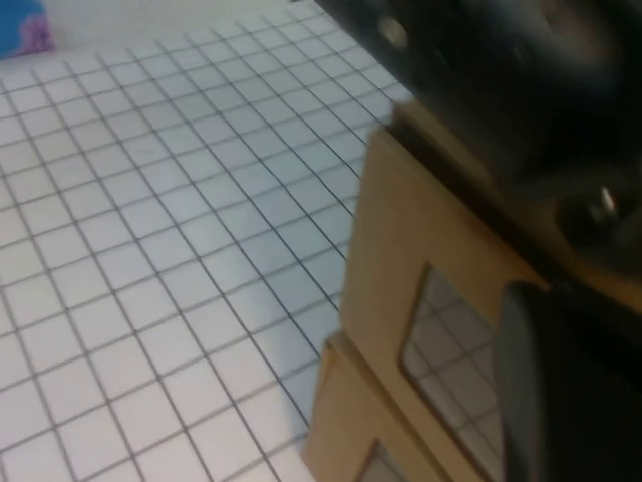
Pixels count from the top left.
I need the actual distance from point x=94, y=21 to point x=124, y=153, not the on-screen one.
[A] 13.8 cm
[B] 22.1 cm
[B] 22.1 cm
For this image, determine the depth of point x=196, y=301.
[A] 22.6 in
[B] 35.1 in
[A] 22.6 in
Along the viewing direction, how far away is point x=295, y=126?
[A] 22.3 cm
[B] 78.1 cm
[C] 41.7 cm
[B] 78.1 cm
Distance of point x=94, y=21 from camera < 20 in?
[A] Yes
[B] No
[B] No
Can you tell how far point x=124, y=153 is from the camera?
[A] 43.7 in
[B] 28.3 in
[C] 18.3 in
[B] 28.3 in
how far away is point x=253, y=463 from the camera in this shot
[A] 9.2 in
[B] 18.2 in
[B] 18.2 in
